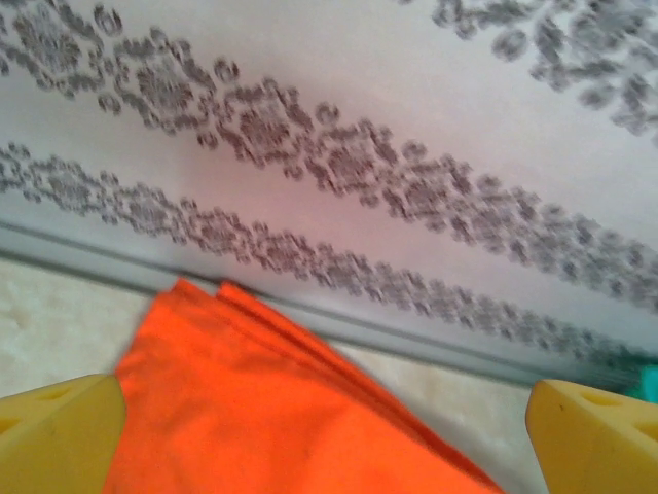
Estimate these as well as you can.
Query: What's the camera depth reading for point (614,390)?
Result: 57.4 centimeters
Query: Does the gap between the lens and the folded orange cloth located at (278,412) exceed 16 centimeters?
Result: Yes
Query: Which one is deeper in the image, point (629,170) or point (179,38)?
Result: Point (629,170)
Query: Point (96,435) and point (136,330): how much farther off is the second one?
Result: 26.8 centimeters
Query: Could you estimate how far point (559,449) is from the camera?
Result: 8.3 centimeters
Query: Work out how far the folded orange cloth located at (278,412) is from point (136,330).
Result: 14.3 centimeters
